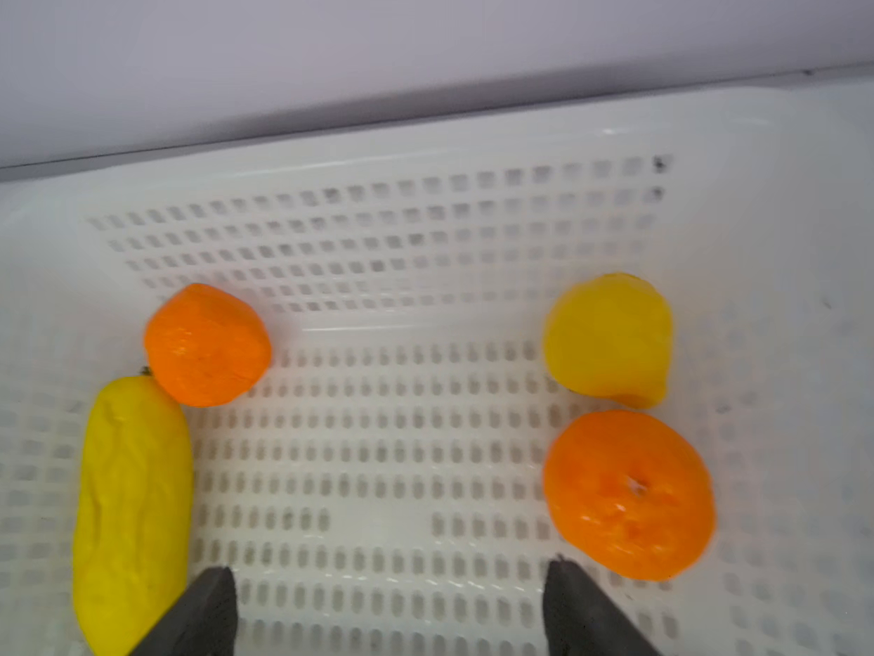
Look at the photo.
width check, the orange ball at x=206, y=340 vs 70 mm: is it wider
no

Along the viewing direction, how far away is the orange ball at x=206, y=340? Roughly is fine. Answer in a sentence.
The range from the camera to the orange ball at x=206, y=340 is 230 mm.

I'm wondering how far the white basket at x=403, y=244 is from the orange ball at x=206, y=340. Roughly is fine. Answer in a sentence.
Measured in 3D, the distance from the orange ball at x=206, y=340 to the white basket at x=403, y=244 is 104 mm.

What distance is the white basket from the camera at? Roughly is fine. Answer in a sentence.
The distance from the camera to the white basket is 223 mm.

